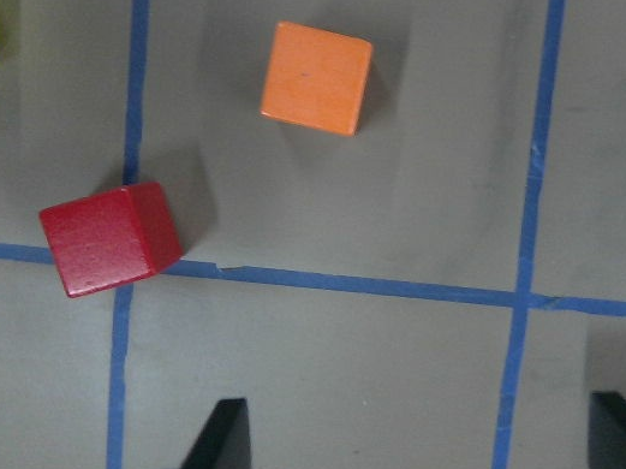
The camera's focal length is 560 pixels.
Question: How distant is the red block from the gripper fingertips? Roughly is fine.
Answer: 200 mm

